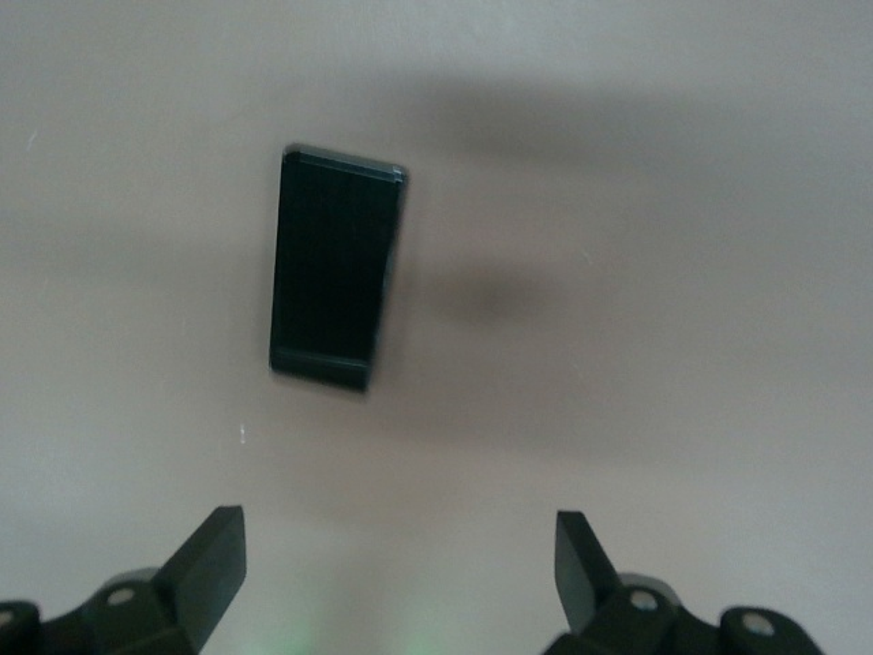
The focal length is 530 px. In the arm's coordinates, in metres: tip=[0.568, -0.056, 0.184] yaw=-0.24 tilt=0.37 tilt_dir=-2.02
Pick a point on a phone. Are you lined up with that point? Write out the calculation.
Phone: pixel (341, 201)
Where the gripper would land: (443, 287)
Offset right in the picture ≈ -0.057 m
Offset up in the picture ≈ 0.056 m
Picture right, in the arm's axes = (cos(yaw), sin(yaw)) = (cos(-0.24), sin(-0.24)) = (0.971, -0.238)
Picture up, in the arm's axes = (-sin(yaw), cos(yaw)) = (0.238, 0.971)
Move = offset right * picture right + offset up * picture up = -0.057 * (0.971, -0.238) + 0.056 * (0.238, 0.971) = (-0.042, 0.068) m
New position = tip + move = (0.568, -0.056) + (-0.042, 0.068) = (0.526, 0.012) m
Distance to move = sqrt((-0.042)^2 + 0.068^2) = 0.080 m
Lined up (within 0.02 m)? 0.080 >= 0.02, so no
